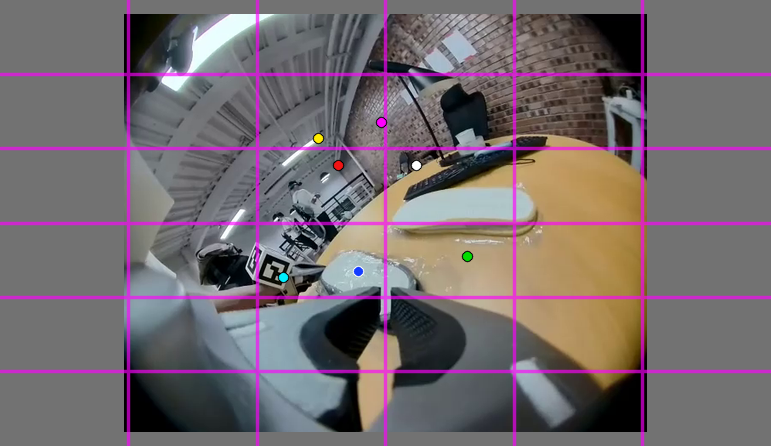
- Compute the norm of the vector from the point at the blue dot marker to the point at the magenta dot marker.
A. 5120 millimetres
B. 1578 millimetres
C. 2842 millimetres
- C.
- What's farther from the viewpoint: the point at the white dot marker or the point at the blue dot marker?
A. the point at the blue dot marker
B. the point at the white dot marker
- B.
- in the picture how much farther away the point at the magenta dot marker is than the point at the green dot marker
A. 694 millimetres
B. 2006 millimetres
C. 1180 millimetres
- B.
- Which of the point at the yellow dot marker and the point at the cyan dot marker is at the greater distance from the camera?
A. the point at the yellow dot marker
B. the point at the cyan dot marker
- A.
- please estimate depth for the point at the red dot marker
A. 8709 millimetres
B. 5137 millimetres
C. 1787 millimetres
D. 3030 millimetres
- B.
